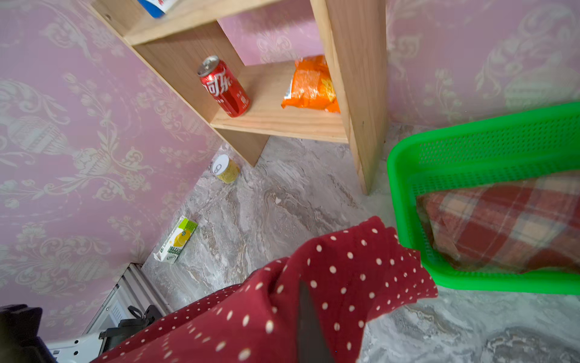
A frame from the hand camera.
The distance between the lens and pixel (288, 211) is 57.3 cm.
The estimated depth of pixel (82, 329) from the camera is 67.5 cm.
Of pixel (427, 47) and pixel (50, 259), the more remote from the camera is pixel (50, 259).
The z-distance from the camera to pixel (286, 182) is 62.1 cm.
The picture puts pixel (75, 83) at a depth of 52.1 cm.
Along the camera's viewing axis, pixel (337, 195) is 53.5 cm out.
